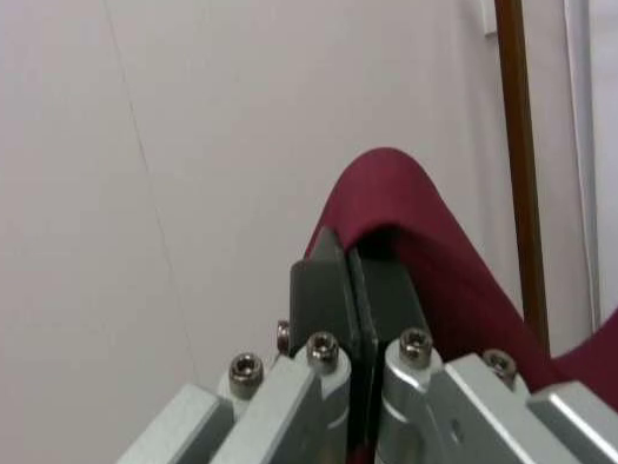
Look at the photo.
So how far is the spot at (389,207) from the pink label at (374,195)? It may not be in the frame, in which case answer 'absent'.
absent

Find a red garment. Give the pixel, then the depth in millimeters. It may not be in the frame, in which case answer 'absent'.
(425,253), 132 millimetres

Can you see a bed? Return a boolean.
False

